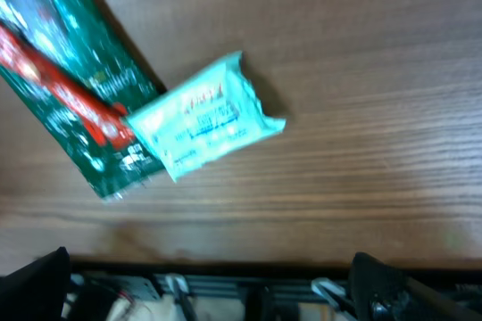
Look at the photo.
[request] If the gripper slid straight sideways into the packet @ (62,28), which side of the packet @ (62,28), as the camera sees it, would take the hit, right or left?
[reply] right
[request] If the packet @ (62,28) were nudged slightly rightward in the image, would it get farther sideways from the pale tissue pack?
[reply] no
